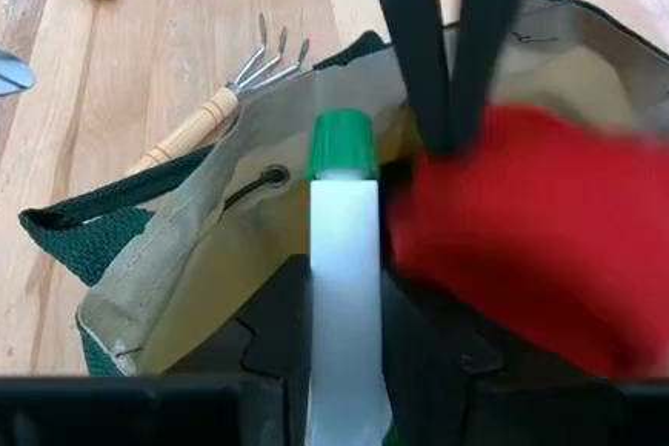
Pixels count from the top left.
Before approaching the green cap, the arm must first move 0.1 cm right and 2.6 cm up.
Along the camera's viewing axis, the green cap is 10.4 cm out.
